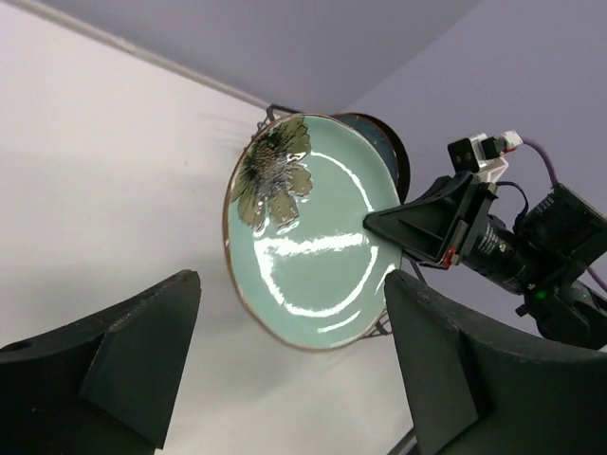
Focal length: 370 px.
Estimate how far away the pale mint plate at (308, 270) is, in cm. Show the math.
Real span ≈ 18.8 cm
Opposite edges: (312, 115), (312, 349)
Span in pixels = 349 - 115 = 234 px
Distance = focal length · real span / span in pixels = 370 · 18.8 / 234 = 29.7 cm
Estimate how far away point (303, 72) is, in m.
0.80
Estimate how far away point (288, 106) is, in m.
0.89
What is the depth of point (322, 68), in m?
0.81
